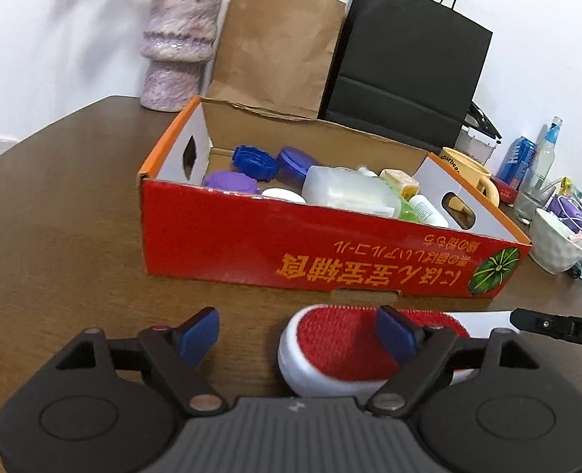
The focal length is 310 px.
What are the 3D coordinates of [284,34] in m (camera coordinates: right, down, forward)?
(-0.012, -0.346, 0.455)

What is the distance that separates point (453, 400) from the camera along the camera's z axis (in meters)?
0.054

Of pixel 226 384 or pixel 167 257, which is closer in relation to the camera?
pixel 226 384

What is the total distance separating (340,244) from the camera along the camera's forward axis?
0.624 feet

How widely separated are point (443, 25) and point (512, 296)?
0.444 m

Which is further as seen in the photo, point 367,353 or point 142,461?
point 367,353

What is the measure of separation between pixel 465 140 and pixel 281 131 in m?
0.387

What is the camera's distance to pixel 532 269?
358 mm

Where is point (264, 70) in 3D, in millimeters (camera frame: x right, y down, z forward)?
(-47, -287, 485)

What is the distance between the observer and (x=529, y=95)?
543 mm

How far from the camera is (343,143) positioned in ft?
1.269

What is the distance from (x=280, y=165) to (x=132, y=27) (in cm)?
49.0

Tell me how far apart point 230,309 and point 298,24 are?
484 millimetres

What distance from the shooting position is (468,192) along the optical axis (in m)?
0.329

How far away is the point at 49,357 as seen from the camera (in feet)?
0.392

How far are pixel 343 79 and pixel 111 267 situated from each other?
0.442 m

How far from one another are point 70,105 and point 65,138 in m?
0.368

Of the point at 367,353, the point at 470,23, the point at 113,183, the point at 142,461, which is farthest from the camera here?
the point at 470,23

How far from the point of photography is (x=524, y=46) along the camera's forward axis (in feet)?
1.552

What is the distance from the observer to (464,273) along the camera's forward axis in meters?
0.232

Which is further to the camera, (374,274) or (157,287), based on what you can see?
(374,274)

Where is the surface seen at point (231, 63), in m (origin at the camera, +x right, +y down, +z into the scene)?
(-0.109, -0.308, 0.490)

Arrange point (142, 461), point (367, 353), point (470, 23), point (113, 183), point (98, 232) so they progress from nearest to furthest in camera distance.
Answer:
point (142, 461), point (367, 353), point (98, 232), point (113, 183), point (470, 23)
